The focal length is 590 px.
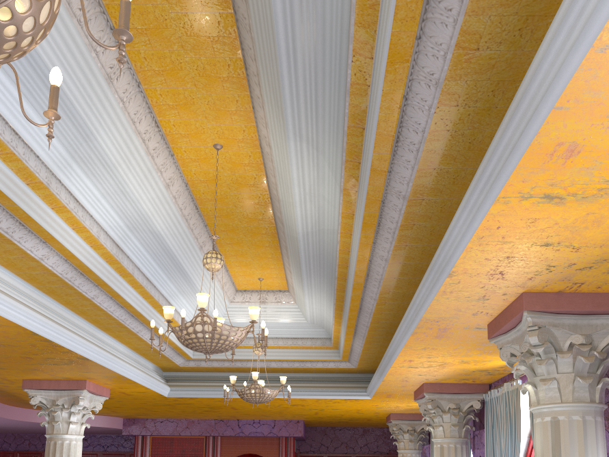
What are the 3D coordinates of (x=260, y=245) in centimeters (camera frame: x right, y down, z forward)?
(-61, 24, 847)

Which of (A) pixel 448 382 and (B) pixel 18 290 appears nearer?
(B) pixel 18 290

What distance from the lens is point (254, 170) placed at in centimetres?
658

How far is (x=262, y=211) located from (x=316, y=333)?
3900 mm

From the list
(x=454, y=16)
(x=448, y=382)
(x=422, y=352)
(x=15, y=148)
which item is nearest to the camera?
(x=454, y=16)

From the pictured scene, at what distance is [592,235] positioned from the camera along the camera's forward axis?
12.1 feet

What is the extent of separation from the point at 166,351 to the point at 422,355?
484cm

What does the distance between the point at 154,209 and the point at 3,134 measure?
2.08m

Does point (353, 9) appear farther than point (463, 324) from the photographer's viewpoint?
No

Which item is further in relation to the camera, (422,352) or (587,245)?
(422,352)

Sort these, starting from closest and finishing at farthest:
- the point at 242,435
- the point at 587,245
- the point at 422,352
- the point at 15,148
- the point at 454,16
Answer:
the point at 454,16, the point at 587,245, the point at 15,148, the point at 422,352, the point at 242,435

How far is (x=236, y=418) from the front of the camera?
15109 mm

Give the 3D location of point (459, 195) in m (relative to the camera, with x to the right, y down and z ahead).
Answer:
(1.13, -0.23, 4.47)

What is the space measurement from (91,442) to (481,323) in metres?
15.6

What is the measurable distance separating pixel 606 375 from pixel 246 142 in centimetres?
411

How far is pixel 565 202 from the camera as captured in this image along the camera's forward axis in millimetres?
3289

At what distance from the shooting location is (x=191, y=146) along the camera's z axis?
20.3 feet

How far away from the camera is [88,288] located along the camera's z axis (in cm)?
681

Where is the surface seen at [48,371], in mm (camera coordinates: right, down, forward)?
(-3793, 2060, 8524)

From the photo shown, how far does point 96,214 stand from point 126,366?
3.42 metres

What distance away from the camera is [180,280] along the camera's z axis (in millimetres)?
8392

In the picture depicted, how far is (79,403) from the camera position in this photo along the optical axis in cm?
921

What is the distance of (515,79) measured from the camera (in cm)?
331
